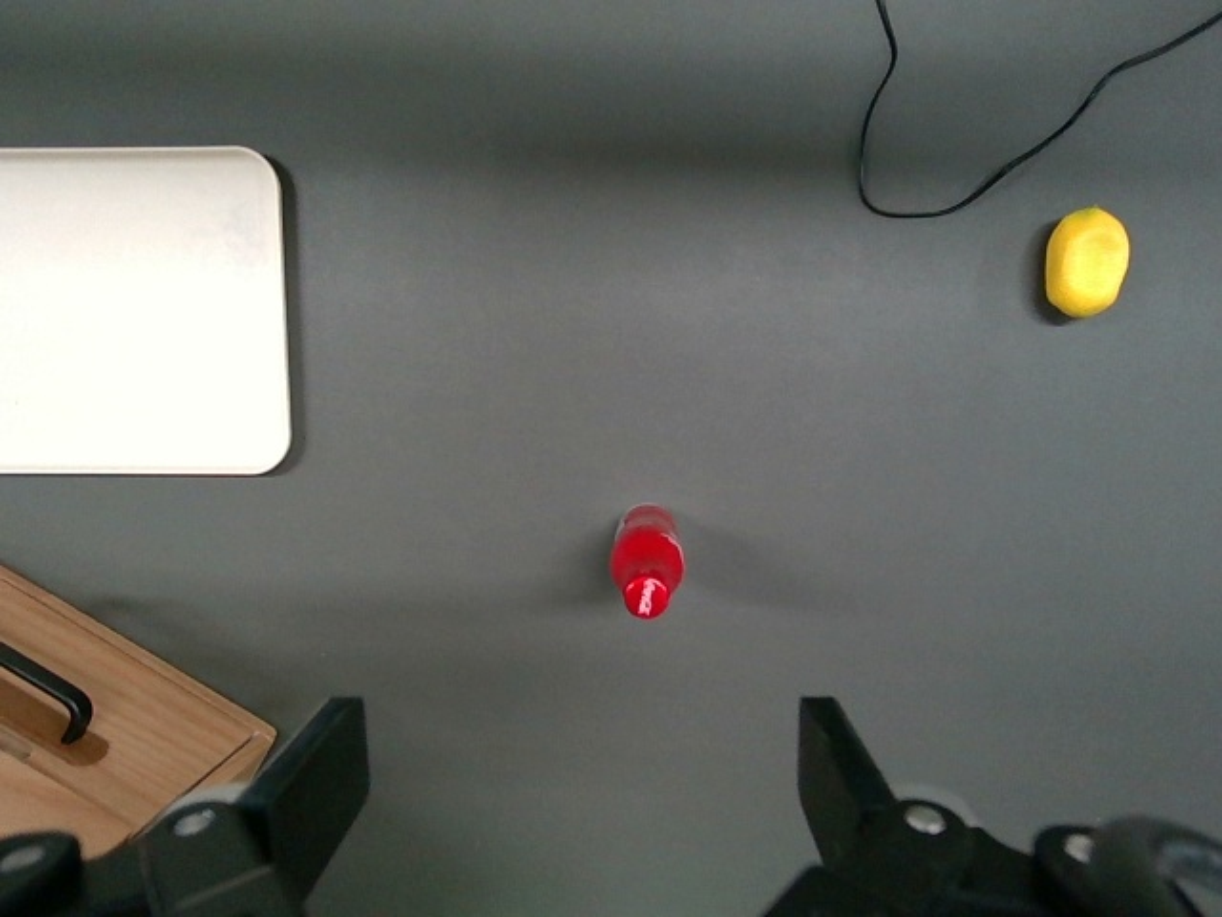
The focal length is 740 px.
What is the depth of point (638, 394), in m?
0.614
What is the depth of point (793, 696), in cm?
63.9
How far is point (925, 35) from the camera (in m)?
0.578
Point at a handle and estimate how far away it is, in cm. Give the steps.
Location: (20, 663)
Edge pixels: (20, 651), (84, 732)
Apparent size = √((84 - 20)² + (732 - 651)²) = 103 px
Actual size ≈ 7.6 cm
Depth = focal length × actual size / apparent size = 740 × 7.6 / 103 = 54.6 cm
